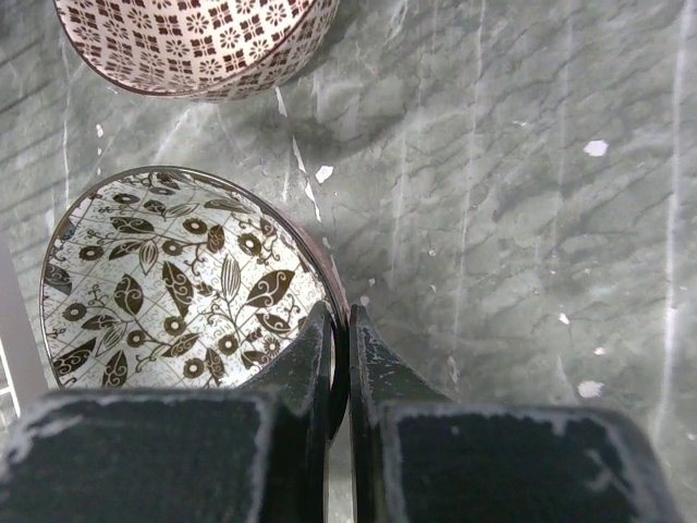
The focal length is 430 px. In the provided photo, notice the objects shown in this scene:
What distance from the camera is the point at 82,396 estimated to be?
3.5 cm

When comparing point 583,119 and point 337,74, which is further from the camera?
point 337,74

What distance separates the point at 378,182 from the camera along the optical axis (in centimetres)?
18.7

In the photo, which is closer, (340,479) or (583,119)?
(583,119)

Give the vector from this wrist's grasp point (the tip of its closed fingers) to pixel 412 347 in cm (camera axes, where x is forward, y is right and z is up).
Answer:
(3.4, 2.7, -1.7)

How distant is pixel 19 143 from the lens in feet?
0.780

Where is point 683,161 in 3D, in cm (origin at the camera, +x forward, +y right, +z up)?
(15.9, 12.6, 3.9)

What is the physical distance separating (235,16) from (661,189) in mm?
193

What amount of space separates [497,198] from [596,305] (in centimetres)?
5.7

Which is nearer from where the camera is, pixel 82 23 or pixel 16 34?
pixel 82 23

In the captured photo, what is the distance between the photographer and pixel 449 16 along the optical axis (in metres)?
0.180

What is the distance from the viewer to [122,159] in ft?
0.724

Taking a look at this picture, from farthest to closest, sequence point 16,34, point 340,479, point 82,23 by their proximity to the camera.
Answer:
point 16,34, point 340,479, point 82,23

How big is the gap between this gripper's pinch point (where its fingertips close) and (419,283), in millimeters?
46

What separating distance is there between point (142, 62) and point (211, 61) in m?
0.033

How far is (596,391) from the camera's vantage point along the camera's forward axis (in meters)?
0.166

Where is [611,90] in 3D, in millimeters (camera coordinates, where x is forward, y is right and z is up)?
(165, 103, 68)

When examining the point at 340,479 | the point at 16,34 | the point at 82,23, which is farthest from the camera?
the point at 16,34

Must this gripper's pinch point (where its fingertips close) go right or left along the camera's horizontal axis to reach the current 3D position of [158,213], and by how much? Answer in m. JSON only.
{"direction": "left", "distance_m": 0.071}

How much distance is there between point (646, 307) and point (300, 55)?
162 millimetres

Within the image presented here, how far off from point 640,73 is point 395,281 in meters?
0.125

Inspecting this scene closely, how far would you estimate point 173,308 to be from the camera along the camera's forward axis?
18.6 cm

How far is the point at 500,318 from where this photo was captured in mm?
175

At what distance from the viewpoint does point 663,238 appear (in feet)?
0.525

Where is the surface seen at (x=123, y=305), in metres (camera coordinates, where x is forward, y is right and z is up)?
(0.177, -0.093, -0.017)

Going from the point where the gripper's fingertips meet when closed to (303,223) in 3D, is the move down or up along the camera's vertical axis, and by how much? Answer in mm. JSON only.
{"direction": "up", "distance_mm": 37}

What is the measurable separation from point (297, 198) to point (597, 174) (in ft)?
0.410
